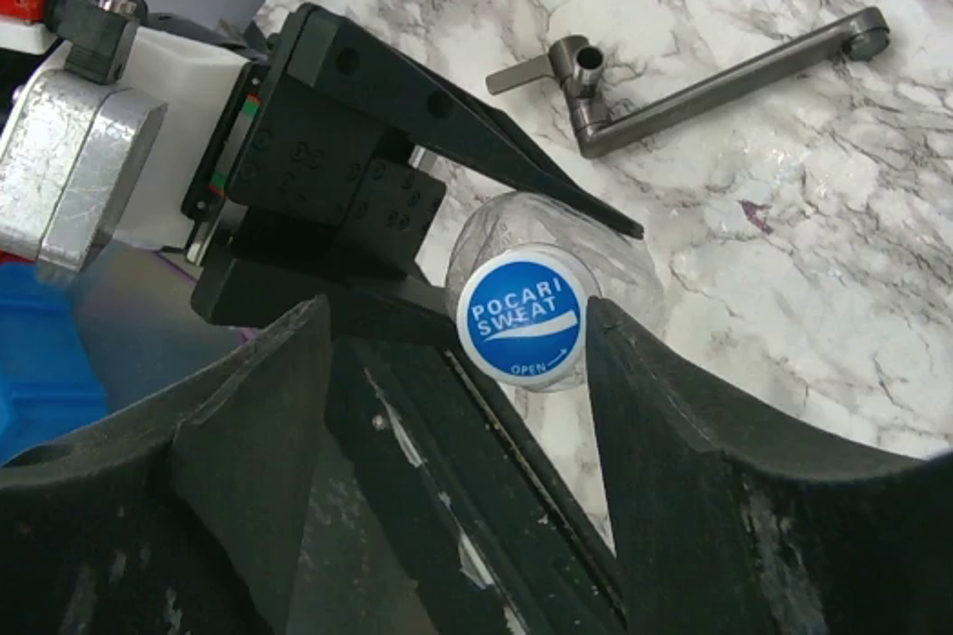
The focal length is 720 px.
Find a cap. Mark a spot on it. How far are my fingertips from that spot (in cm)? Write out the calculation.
Where the fingertips would meet: pixel (455, 313), depth ≈ 14.9 cm
Cap: pixel (521, 319), depth ≈ 14.8 cm
Ahead = object depth - fingertip depth = 14.8 - 14.9 = -0.1 cm
Right of the fingertips ≈ 1.4 cm
Down from the fingertips ≈ 0.1 cm
Distance = √(ahead² + right² + down²) = √((-0.1)² + 1.4² + 0.1²) = 1.4 cm
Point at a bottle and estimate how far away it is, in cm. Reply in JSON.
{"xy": [528, 259], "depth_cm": 15.0}
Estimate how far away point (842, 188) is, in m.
0.41
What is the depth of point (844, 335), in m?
0.40
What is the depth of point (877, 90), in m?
0.41
